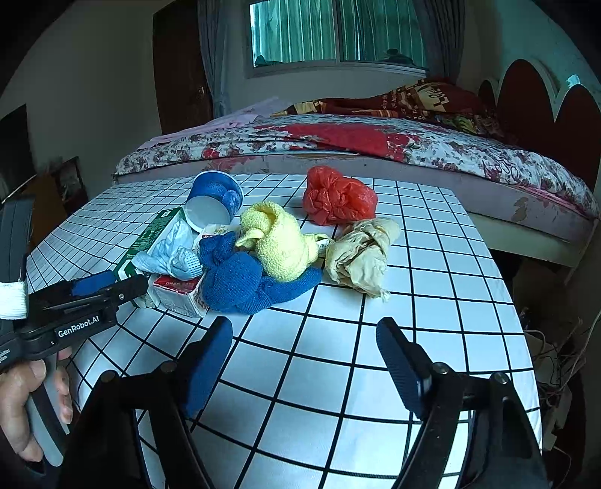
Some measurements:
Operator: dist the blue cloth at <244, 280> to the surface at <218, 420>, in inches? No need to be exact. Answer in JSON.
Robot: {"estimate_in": 4}
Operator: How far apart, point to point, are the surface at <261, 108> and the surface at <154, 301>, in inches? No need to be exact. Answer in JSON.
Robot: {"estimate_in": 62}
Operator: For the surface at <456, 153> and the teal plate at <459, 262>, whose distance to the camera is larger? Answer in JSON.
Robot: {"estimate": null}
